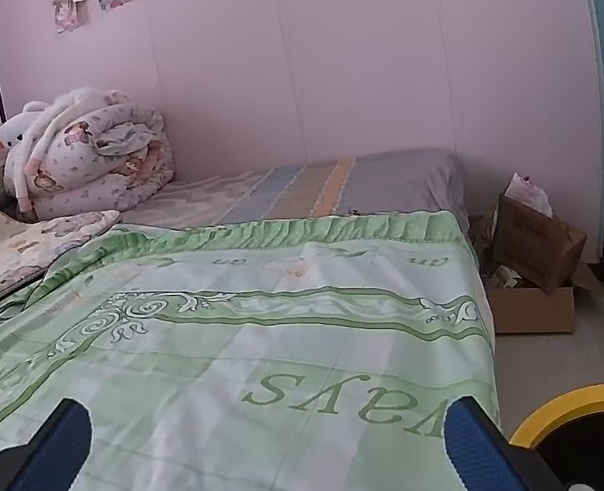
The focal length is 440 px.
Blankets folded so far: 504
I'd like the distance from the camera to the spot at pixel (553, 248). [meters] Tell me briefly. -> Somewhere near 1.24 metres.
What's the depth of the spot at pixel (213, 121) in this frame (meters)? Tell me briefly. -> 1.81 metres or so.
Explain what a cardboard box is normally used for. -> It is normally used for storing or transporting things.
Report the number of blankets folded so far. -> 504 blankets
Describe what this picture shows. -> A bed with a green and white patterned cover stands in a room with pale pinkish walls, with bundled bedding at the left, cardboard boxes at the right, and dark blue gripper fingers at the bottom edge.
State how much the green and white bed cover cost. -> Can't tell from the photo.
